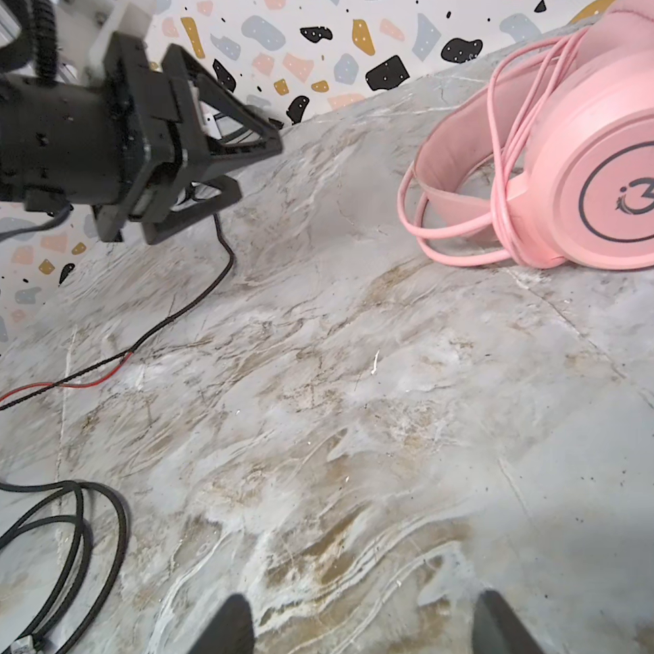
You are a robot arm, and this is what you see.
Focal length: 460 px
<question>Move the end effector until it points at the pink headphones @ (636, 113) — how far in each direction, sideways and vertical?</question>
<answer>116 millimeters to the right, 87 millimeters up</answer>
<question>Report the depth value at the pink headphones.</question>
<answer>188 millimeters</answer>
